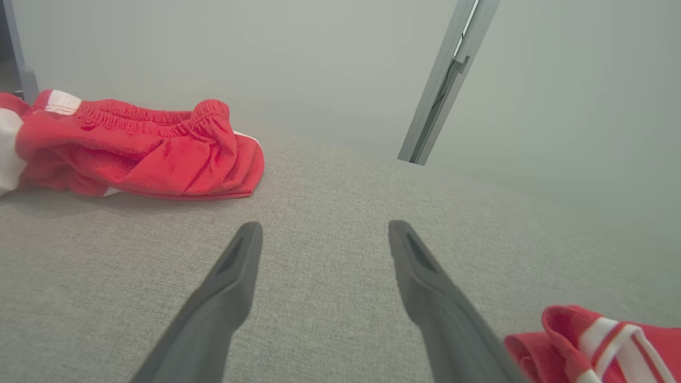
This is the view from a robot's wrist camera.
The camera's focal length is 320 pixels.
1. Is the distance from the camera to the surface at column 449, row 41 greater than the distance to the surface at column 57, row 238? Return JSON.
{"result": true}
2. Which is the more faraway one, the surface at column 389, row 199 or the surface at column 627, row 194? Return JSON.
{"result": "surface at column 627, row 194"}
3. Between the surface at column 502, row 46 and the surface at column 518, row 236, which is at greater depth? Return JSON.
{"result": "surface at column 502, row 46"}
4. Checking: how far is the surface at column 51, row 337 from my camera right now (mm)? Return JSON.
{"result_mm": 154}
